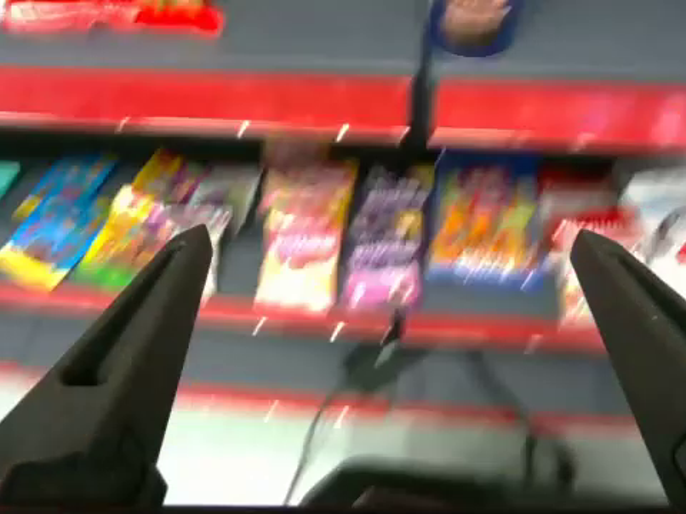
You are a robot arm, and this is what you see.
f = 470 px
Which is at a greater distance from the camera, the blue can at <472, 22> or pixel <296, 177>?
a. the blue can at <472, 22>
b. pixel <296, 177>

b. pixel <296, 177>

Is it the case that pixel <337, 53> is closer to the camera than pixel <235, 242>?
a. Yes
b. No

a. Yes

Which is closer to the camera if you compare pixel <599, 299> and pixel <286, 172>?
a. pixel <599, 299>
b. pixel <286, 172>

a. pixel <599, 299>

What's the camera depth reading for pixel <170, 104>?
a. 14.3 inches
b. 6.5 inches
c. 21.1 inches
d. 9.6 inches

a. 14.3 inches

